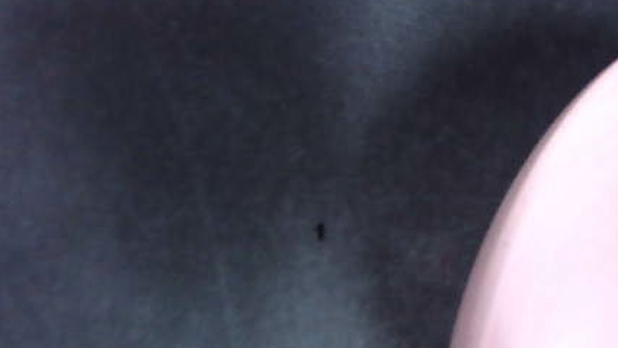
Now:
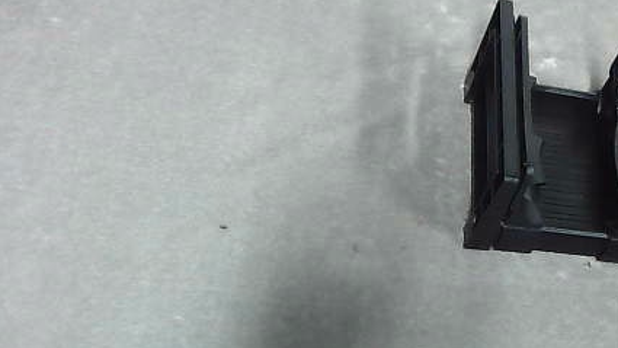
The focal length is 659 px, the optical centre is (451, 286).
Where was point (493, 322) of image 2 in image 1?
[342, 49]
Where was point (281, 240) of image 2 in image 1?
out of view
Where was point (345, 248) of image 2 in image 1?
out of view
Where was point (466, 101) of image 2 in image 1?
out of view
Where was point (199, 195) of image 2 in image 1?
out of view
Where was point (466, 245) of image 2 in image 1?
out of view
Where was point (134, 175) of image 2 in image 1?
out of view
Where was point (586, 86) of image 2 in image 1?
out of view
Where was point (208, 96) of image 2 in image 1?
out of view
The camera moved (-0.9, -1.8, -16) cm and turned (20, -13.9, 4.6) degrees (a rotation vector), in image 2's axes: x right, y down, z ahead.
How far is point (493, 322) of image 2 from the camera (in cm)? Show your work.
Match in image 1: (342, 49)
Lens distortion: small
Corrected for the turn = (342, 49) rotated by (-20, 13.9, -4.6) degrees = (498, 293)
Parallax in y = 293 − 322 = -29 px
Pixels from centre = 293 − 286 = 7 px
Depth = (focal length × move down − pixels from centre × move ahead) ÷ parallax = (659 × (-1.8) − 7 × (-16)) ÷ (-29) = (-1186.2 − (-112)) ÷ (-29) = -1074.2 ÷ (-29) = 37.0 cm
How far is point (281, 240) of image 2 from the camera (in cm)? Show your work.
Match in image 1: out of view, so can't triangulate
Depth by eye ≈ 36.9 cm
